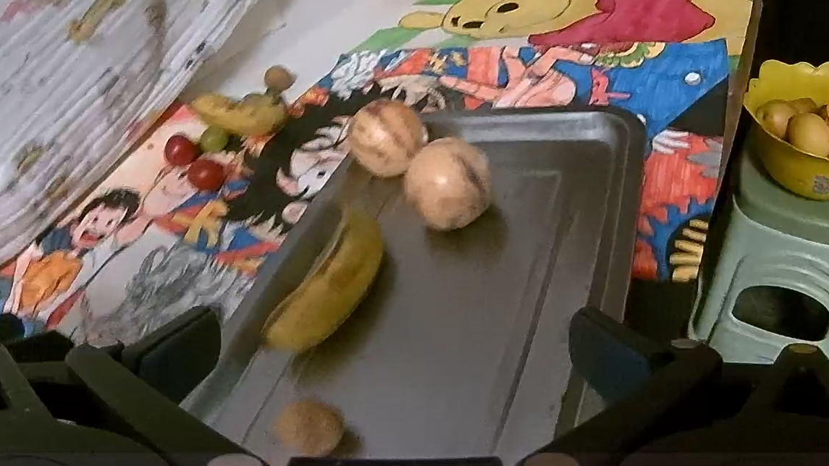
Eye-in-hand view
Trimming the picture strip by strip from its top, does the small brown round fruit at (446, 181) survive longer than the banana at (342, 276)?
=> no
Pushed sideways the short way to the frame's border, which border does the yellow bowl at (816, 177) hit, left or right?
=> right
